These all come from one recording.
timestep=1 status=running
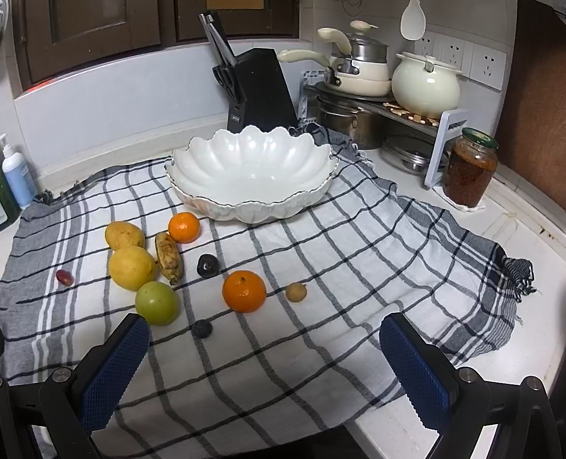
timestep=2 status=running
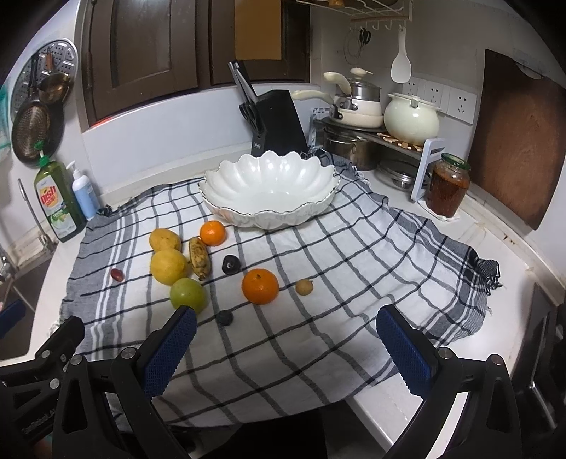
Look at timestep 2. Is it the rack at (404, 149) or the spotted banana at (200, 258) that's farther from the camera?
The rack.
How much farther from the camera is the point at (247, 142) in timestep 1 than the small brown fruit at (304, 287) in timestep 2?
10.6 inches.
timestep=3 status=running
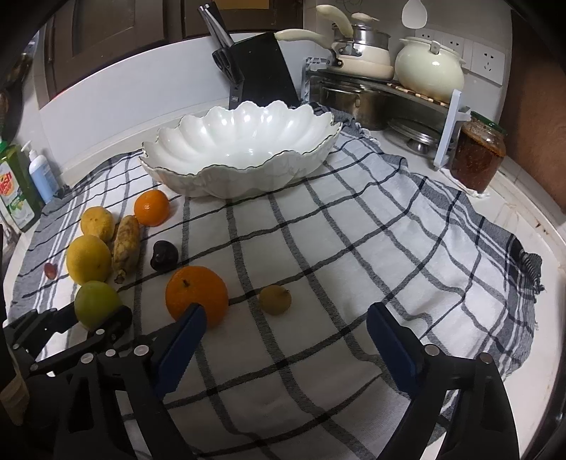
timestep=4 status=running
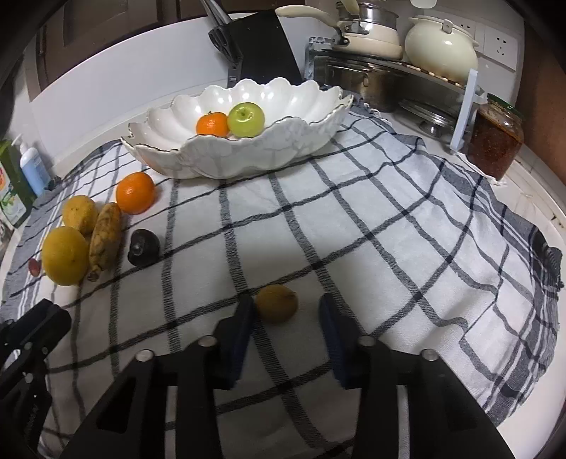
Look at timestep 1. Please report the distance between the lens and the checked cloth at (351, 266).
14.3 inches.
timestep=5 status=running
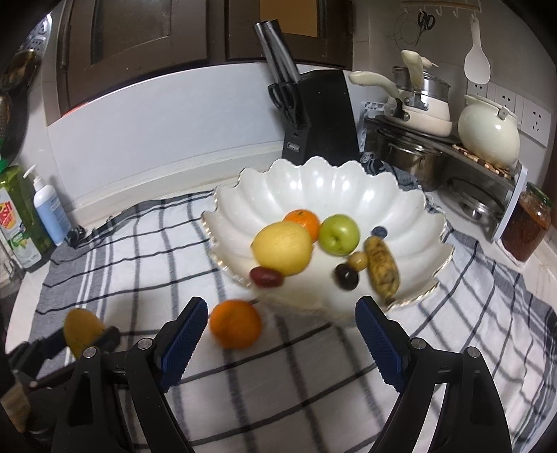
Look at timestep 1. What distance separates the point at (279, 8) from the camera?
24.4 inches.
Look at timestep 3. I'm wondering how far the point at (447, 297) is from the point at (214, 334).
7.9 inches.
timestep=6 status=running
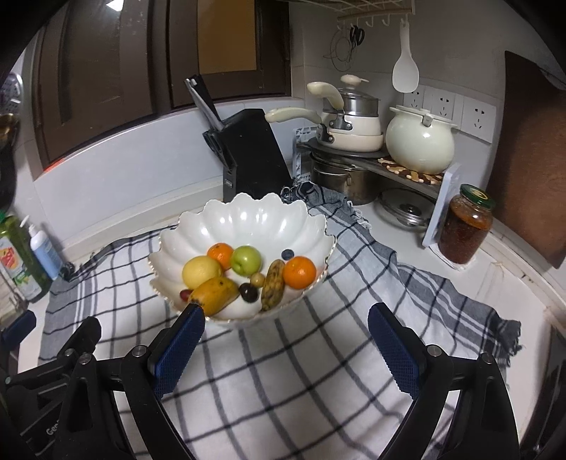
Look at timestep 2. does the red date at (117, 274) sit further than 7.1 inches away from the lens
Yes.
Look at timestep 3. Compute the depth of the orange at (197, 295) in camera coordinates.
5.3 inches.
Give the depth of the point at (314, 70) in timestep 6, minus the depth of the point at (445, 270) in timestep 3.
12.1 inches.
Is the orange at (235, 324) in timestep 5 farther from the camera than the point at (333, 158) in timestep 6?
No.
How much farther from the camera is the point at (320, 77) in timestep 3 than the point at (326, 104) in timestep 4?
6.6 inches.
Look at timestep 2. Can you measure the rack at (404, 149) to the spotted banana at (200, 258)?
19.7 inches.
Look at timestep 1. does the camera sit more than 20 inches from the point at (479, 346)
No.
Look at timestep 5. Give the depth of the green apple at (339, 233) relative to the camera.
9.1 inches.
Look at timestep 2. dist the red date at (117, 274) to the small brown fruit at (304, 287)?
12.6 inches.
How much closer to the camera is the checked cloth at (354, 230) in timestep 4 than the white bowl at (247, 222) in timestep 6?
10.1 inches.
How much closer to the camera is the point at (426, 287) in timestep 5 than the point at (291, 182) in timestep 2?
15.0 inches.
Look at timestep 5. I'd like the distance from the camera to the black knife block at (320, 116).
13.9 inches.
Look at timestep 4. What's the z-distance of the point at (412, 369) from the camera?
2.4 inches.
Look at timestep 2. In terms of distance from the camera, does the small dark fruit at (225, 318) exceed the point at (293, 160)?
No.
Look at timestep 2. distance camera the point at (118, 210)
17.9 inches.
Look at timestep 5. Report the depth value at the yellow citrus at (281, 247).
8.1 inches.
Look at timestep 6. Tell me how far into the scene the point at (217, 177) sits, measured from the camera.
21.6 inches.
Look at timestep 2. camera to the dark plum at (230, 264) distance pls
12.3 inches.
